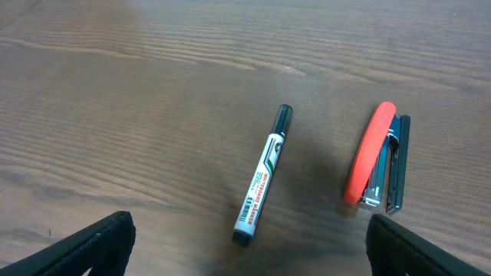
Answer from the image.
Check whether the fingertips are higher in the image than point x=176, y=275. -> Yes.
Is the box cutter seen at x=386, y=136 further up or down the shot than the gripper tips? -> In the shot, the box cutter seen at x=386, y=136 appears further up.
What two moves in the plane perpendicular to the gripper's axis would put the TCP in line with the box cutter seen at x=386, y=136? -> The in-plane displacement from the gripper axis to the box cutter seen at x=386, y=136 amounts to 0.121 metres right and 0.022 metres down.
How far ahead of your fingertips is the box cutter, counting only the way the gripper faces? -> 0.124 metres.
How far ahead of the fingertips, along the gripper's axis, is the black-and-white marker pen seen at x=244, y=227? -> About 0.068 metres.
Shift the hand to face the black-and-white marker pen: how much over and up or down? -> Needs 0.002 metres left and 0.071 metres down to point at the black-and-white marker pen.
